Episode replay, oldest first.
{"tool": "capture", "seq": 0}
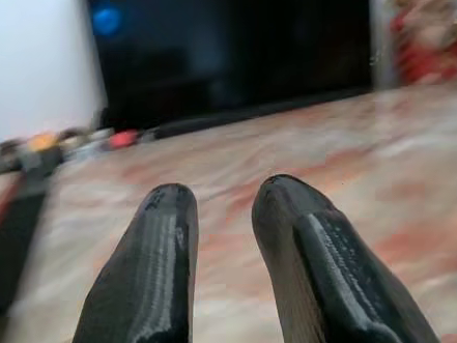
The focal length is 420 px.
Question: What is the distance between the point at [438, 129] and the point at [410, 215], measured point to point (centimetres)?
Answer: 38.1

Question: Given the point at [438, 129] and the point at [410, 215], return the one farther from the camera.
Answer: point at [438, 129]

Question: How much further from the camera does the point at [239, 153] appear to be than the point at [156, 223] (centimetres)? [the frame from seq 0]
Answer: 67.4

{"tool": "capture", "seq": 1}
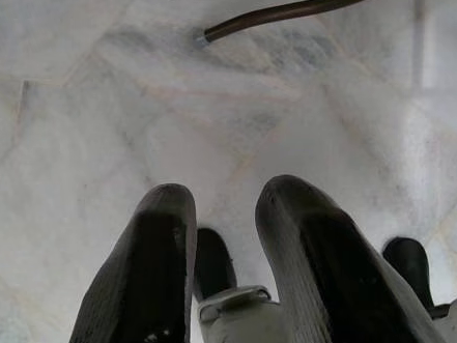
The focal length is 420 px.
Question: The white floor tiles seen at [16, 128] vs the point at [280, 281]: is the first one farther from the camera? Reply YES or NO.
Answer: YES

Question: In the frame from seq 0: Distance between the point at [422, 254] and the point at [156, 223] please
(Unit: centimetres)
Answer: 35.4

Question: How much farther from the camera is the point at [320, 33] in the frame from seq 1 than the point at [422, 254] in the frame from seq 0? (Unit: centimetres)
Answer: 34.6

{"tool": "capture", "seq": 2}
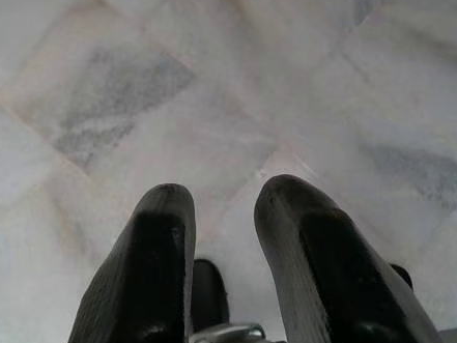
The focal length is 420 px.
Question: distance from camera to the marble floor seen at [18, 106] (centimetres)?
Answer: 68.6

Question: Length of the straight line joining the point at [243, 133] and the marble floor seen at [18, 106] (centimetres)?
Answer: 38.8

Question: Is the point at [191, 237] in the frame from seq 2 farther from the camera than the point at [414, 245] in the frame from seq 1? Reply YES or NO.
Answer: NO

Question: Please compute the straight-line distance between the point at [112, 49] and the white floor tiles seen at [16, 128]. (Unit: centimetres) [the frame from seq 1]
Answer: 20.6

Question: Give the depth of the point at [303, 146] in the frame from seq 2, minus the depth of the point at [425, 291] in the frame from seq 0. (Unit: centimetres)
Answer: 38.3

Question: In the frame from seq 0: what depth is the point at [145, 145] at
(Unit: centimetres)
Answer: 89.3

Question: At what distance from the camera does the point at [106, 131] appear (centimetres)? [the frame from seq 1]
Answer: 67.7

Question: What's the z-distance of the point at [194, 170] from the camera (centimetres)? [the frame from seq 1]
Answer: 68.3

